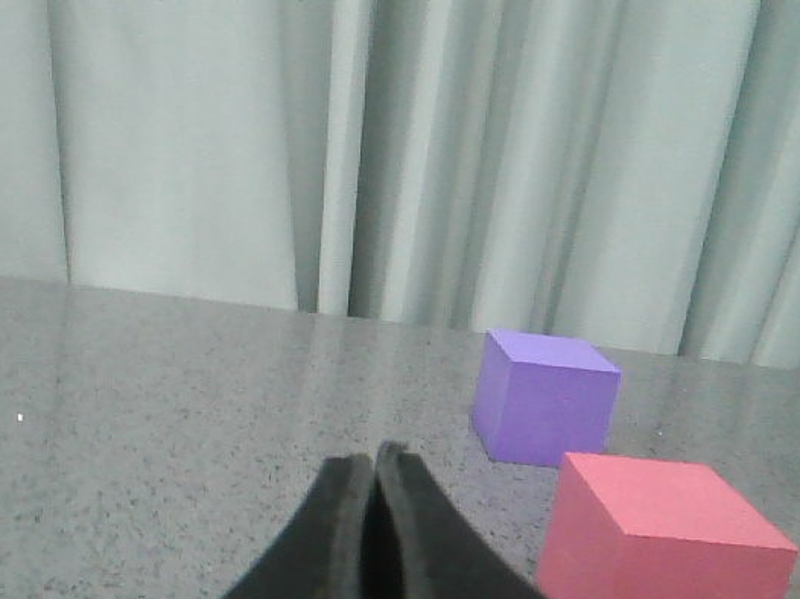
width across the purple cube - 8.0 centimetres
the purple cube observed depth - 40.0 centimetres
